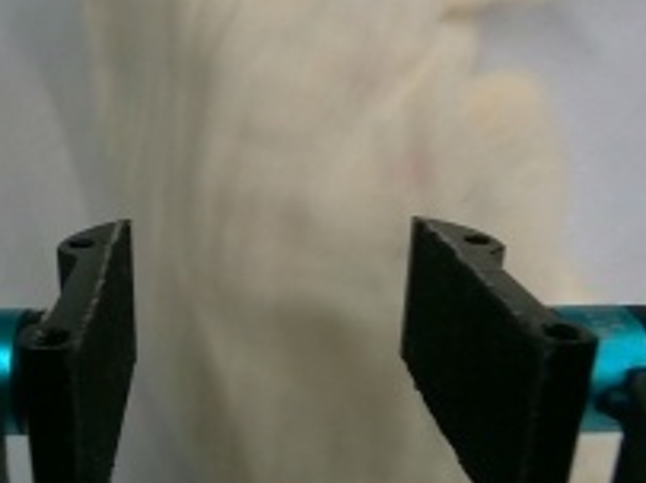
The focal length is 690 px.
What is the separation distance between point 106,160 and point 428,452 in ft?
0.337

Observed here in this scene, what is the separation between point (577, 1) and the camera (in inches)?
8.69

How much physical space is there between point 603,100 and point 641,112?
0.033 ft

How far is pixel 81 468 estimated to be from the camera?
6.5cm

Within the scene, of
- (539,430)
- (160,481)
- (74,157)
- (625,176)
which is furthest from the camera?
(625,176)

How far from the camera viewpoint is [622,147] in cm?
19.6

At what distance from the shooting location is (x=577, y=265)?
17.6 cm

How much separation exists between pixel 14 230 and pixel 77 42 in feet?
0.200

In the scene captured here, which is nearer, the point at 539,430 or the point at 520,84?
the point at 539,430

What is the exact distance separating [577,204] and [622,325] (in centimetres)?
10.6

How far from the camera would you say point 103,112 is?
0.173 metres

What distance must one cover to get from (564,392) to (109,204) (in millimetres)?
120

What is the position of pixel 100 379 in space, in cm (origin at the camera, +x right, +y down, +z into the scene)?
(-2.5, 1.6, 7.5)

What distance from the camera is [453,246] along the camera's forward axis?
9.6cm

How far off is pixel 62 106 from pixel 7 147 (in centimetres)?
1.8

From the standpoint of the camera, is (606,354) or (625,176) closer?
(606,354)

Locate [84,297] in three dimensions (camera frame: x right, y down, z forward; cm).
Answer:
(-2.7, 0.6, 7.5)

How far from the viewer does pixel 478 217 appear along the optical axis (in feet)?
0.542

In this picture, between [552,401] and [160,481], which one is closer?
[552,401]

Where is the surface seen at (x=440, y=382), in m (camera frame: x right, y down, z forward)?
(0.015, 0.018, 0.094)

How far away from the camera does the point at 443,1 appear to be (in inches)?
8.15

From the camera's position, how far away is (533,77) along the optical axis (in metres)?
0.203

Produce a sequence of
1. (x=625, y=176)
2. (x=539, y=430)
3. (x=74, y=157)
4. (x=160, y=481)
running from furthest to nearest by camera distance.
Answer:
(x=625, y=176) > (x=74, y=157) > (x=160, y=481) > (x=539, y=430)
